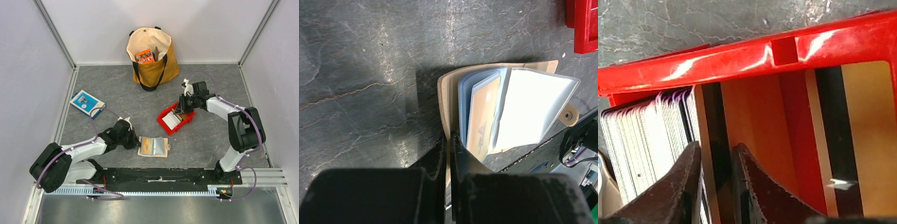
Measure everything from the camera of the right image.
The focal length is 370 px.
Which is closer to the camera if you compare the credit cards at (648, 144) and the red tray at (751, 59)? the red tray
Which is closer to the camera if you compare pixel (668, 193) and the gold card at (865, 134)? pixel (668, 193)
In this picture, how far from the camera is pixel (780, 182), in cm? 17.9 cm
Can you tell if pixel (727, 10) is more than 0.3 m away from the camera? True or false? false
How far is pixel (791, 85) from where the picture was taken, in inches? 7.2 in
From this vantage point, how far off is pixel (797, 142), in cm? 18.9 cm
